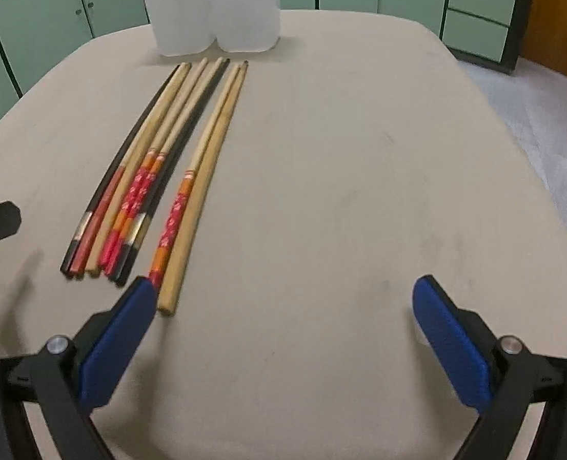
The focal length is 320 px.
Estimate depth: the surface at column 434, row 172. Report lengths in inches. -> Along the camera's viewing axis, the surface at column 434, row 172 is 6.7 inches out.
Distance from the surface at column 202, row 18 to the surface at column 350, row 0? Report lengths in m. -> The 3D distance between the surface at column 350, row 0 and the surface at column 202, row 18 comes to 1.557 metres.
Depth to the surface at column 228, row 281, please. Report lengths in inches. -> The range from the camera to the surface at column 228, row 281 is 5.4 inches.
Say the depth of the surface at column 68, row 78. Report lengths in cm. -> The surface at column 68, row 78 is at a depth of 31.1 centimetres.
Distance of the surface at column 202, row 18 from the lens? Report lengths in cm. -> The estimated depth of the surface at column 202, row 18 from the camera is 26.8 centimetres.
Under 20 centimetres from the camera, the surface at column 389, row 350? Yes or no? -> Yes.
